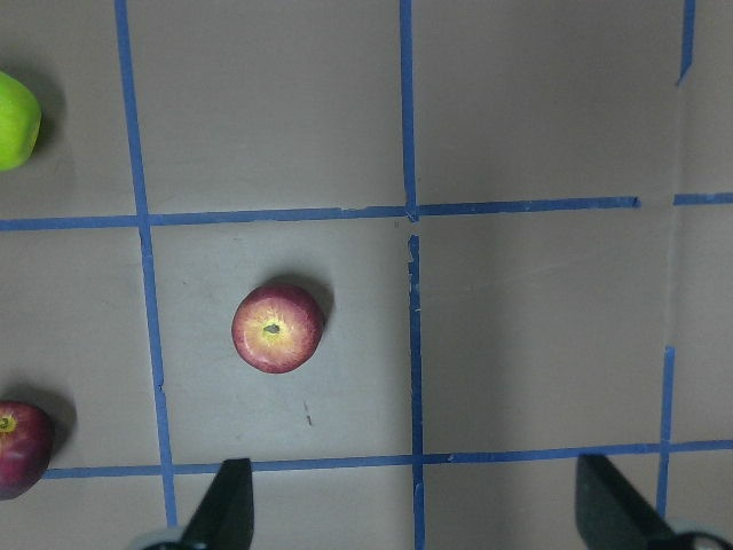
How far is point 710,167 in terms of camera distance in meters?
0.472

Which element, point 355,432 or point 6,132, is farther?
point 355,432

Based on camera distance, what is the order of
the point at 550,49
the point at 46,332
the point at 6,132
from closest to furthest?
the point at 6,132 → the point at 550,49 → the point at 46,332

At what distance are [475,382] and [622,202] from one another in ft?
0.689

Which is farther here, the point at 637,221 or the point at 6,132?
the point at 637,221

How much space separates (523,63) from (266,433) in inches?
16.04

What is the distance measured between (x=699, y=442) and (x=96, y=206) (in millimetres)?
605

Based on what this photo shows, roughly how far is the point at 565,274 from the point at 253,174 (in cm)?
29.4

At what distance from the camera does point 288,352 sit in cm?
42.8

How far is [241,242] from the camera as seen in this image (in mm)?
476

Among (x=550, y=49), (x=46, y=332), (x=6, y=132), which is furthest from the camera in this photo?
(x=46, y=332)

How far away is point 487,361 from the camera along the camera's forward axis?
1.631 feet

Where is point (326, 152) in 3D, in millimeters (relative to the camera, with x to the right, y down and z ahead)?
(-37, -109, 465)

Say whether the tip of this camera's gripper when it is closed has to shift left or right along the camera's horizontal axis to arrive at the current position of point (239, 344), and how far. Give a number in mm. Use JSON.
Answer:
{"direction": "left", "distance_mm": 116}

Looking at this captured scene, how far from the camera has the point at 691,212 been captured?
1.568ft

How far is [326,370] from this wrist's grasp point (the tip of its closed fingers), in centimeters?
34.2

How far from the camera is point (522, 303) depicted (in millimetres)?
489

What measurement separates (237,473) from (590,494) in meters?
0.090

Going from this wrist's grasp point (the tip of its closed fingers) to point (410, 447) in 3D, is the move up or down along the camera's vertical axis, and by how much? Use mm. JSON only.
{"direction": "down", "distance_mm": 106}

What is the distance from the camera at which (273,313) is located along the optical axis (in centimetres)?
42.5

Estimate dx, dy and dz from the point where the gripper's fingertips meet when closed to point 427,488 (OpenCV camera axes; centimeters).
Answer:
(4.4, 14.8, 35.6)

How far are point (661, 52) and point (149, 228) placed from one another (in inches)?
18.58

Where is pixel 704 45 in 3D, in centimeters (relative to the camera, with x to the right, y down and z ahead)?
(28.9, -20.0, 45.5)

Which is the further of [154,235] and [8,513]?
[8,513]

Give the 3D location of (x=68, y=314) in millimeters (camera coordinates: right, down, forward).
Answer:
(-275, 34, 484)

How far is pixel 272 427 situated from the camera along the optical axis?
0.505m

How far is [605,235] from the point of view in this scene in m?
0.480
